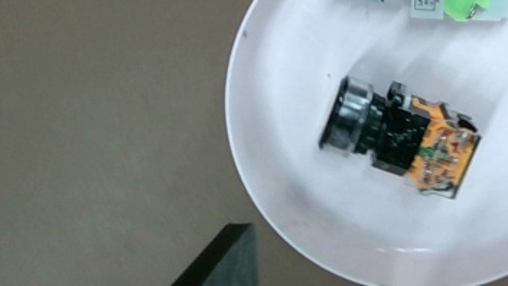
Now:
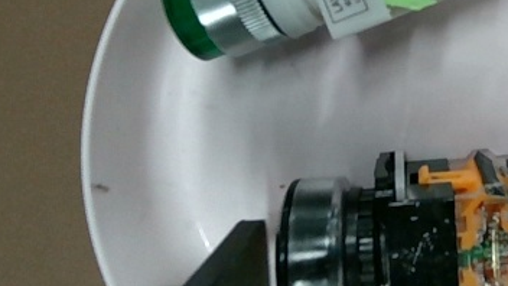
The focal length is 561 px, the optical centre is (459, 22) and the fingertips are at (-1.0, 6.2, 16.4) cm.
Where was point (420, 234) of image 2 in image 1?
[406, 129]
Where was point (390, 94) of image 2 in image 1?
[410, 52]
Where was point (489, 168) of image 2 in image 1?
[447, 113]
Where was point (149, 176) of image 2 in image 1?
[262, 39]
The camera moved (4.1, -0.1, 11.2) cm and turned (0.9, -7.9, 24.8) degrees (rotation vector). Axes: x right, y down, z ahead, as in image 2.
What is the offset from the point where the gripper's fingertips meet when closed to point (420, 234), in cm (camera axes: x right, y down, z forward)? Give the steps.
In image 1: (406, 129)
Lens distortion: small
With the camera's turn undone = (406, 129) rotated by (-0.9, 7.9, -24.8) degrees = (533, 134)
Disparity in x = 533 - 420 = 113 px
Pixels from centre = 533 - 459 = 74 px
Depth = (focal length · move right - pixels from centre · move ahead) / disparity = (561 · 4.1 - 74 · 11.2) / 113 = (2300.1 - 828.8) / 113 = 1471.3 / 113 = 13.0 cm
Right of the camera = (x - centre x) · depth / focal length = (420 - 459) · 13.0 / 561 = -0.9 cm
Down from the camera = (y - centre y) · depth / focal length = (234 - 22) · 13.0 / 561 = 4.9 cm
Offset = (right, down, depth) - fingertips = (-0.9, 4.9, 13.0) - (-1.0, 6.2, 16.4) = (0.1, -1.3, -3.4) cm
Is that point where the fingertips would close? maybe
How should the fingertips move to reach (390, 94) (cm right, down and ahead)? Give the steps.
In image 1: (410, 52)
Lens distortion: small
With the camera's turn undone = (410, 52) rotated by (-0.9, 7.9, -24.8) degrees = (504, 62)
Disparity in x = 504 - 390 = 114 px
Pixels from centre = 504 - 459 = 45 px
Depth = (focal length · move right - pixels from centre · move ahead) / disparity = (561 · 4.1 - 45 · 11.2) / 114 = (2300.1 - 504) / 114 = 1796.1 / 114 = 15.8 cm
Right of the camera = (x - centre x) · depth / focal length = (390 - 459) · 15.8 / 561 = -1.9 cm
Down from the camera = (y - centre y) · depth / focal length = (94 - 22) · 15.8 / 561 = 2.0 cm
Offset = (right, down, depth) - fingertips = (-1.9, 2.0, 15.8) - (-1.0, 6.2, 16.4) = (-0.9, -4.2, -0.6) cm
Is that point where the fingertips would close? no
